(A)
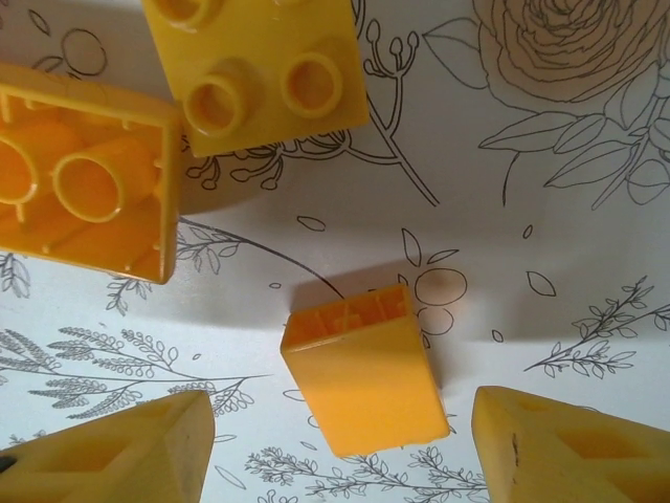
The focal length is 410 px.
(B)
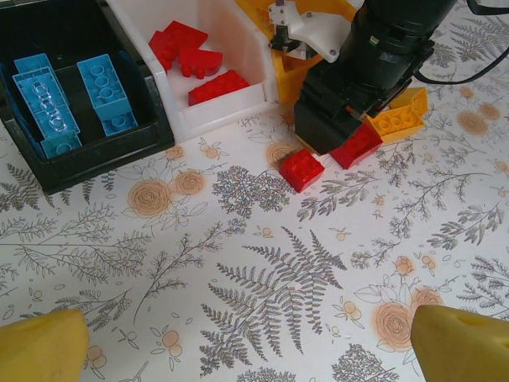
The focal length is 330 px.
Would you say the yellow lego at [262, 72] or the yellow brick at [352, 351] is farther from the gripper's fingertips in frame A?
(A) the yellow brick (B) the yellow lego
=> B
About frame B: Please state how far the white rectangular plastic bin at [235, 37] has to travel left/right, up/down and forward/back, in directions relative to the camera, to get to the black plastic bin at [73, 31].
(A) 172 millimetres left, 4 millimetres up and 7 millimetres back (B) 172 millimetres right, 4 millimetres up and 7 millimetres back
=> A
